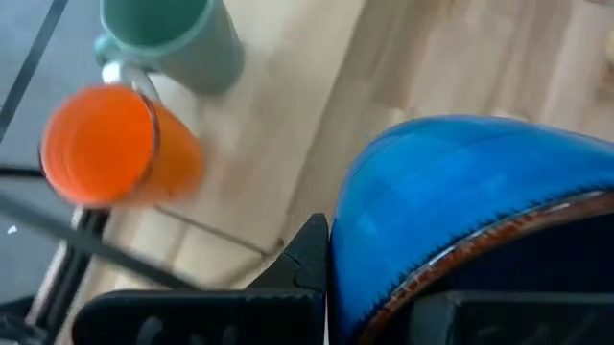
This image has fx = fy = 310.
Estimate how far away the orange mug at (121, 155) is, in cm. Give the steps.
Real span ≈ 8.2 cm
Opposite edges: (120, 84), (122, 204)
Apparent span = √((122 − 120)² + (204 − 84)²) = 120 px
Depth = focal length × real span / apparent span = 310 × 8.2 / 120 = 21.2 cm
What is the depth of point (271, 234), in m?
0.289
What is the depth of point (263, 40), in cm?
31.6
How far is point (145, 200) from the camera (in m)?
0.228
